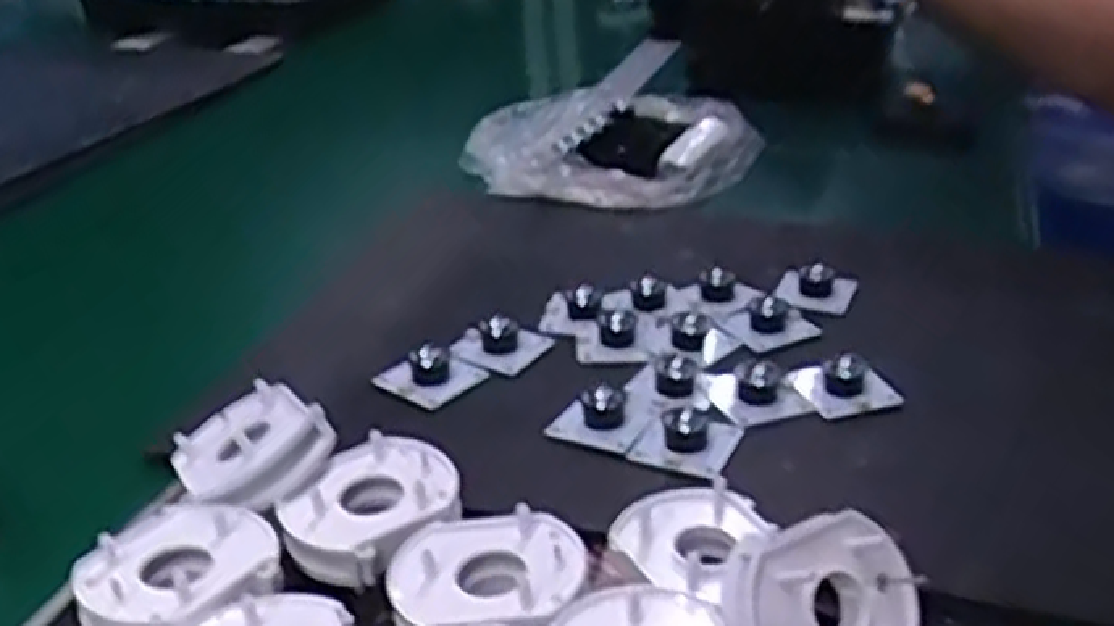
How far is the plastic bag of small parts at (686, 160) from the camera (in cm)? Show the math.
Endpoints: (469, 136), (754, 160)
Real size ≈ 22.3 cm
Size in the image = √((754 − 469)² + (160 − 136)²) = 286 px
Focal length ≈ 1130 px
Depth = focal length × real size ÷ size in the image = 1130 × 22.3 ÷ 286 = 88.1 cm
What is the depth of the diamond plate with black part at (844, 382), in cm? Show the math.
Endpoints: (785, 378), (904, 399)
Real size ≈ 5.9 cm
Size in the image = √((904 − 785)² + (399 − 378)²) = 121 px
Depth = focal length × real size ÷ size in the image = 1130 × 5.9 ÷ 121 = 55.1 cm
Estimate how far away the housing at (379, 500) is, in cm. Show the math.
Endpoints: (299, 567), (445, 454)
Real size ≈ 7.4 cm
Size in the image = √((445 − 299)² + (567 − 454)²) = 185 px
Depth = focal length × real size ÷ size in the image = 1130 × 7.4 ÷ 185 = 45.2 cm
